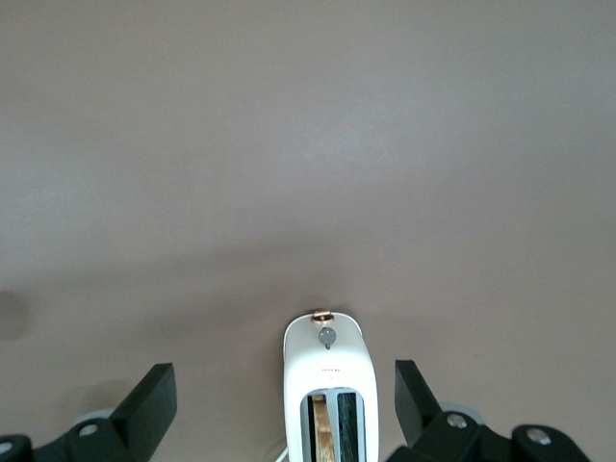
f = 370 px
Query: Distance of the spot at 113,25 from the lens?
Result: about 58.7 centimetres
Query: What's the camera's distance to the spot at 348,52?
Result: about 60.1 centimetres
Query: camera to the spot at 258,357 distance pls
Result: about 66.8 centimetres
Query: dist the spot at 284,215 to the spot at 81,336?
Result: about 42.2 centimetres
Query: Tell me the distance from the viewpoint to the spot at 81,336.
Result: about 65.6 centimetres
